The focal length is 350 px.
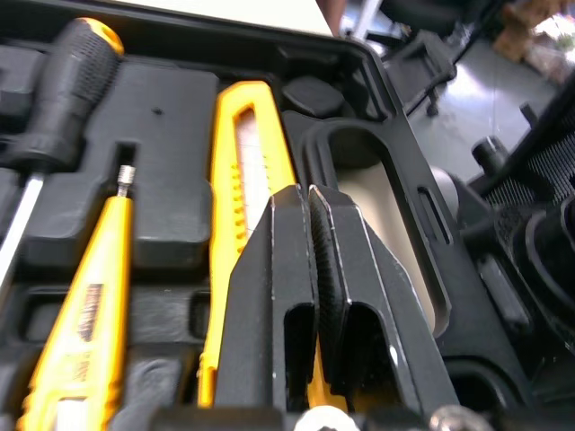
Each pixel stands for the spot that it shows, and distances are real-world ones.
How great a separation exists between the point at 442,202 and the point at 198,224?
94mm

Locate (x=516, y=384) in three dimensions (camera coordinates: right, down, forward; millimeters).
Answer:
(63, 48, 96)

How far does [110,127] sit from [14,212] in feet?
0.147

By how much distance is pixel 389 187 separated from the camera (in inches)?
5.62

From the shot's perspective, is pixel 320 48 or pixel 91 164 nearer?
pixel 91 164

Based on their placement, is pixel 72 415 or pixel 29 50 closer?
pixel 72 415

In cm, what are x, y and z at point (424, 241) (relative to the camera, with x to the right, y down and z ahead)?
(4.8, 1.0, 12.4)

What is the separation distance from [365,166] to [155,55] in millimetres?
115

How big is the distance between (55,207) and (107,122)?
4.2cm

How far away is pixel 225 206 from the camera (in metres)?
0.113

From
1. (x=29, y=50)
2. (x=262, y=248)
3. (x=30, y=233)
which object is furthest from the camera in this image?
(x=29, y=50)

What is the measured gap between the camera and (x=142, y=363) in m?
0.085

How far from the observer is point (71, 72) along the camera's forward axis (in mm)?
142

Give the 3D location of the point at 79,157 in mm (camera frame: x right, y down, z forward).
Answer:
(-71, -19, 120)

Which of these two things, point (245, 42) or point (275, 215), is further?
point (245, 42)

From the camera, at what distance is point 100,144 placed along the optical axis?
124 millimetres

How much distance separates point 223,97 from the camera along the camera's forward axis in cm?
15.0

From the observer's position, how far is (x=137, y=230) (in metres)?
0.104

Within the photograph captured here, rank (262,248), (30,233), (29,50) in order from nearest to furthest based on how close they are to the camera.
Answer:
(262,248) < (30,233) < (29,50)

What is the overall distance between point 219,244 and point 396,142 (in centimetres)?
9.3

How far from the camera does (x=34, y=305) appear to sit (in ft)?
0.303

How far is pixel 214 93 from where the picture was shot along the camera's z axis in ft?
0.499

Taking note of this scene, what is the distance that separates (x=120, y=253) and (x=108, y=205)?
0.062ft
